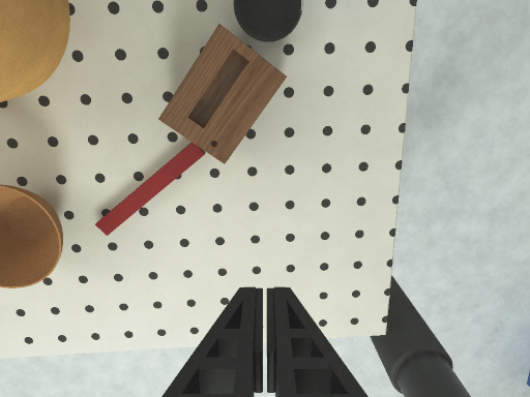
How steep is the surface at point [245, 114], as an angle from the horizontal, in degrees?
0°

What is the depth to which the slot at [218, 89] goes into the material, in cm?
1.4 cm

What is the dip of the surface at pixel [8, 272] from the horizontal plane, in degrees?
66°

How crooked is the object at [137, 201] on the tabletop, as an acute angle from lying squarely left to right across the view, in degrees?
39°

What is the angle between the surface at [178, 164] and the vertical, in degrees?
89°

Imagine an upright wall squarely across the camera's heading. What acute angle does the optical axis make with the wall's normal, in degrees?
71°

